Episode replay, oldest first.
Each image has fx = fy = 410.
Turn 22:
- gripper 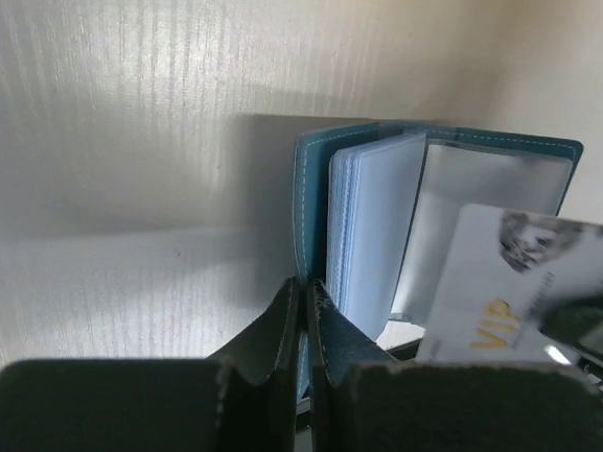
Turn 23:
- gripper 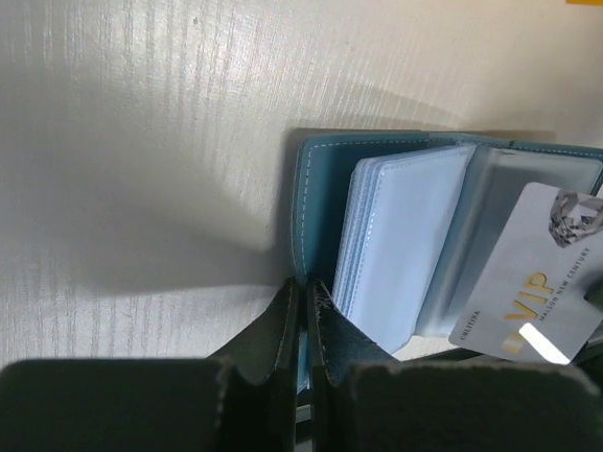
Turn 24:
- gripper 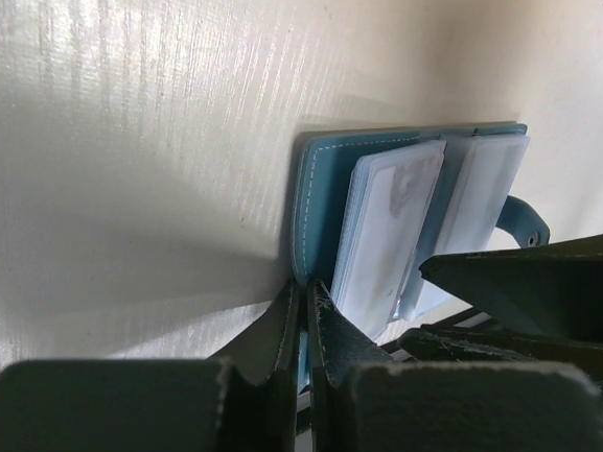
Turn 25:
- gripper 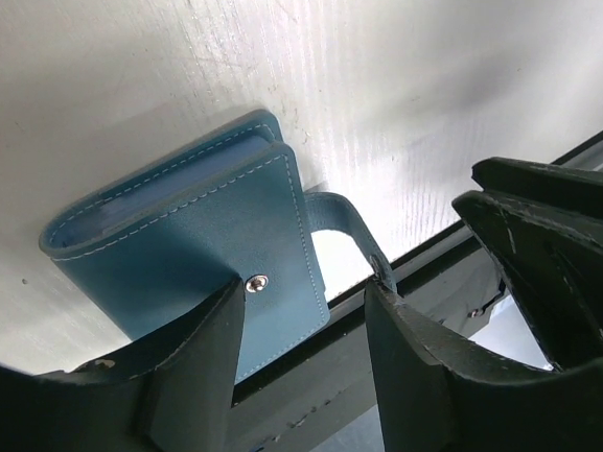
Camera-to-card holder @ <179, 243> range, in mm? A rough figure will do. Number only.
125

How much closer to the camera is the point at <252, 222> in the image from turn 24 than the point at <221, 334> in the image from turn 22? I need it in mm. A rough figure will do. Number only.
44

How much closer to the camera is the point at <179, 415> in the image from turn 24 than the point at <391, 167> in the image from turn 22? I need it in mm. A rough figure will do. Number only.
110

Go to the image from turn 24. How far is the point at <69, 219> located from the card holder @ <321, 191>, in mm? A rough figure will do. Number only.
71

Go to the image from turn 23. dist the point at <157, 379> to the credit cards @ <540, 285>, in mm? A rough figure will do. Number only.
170

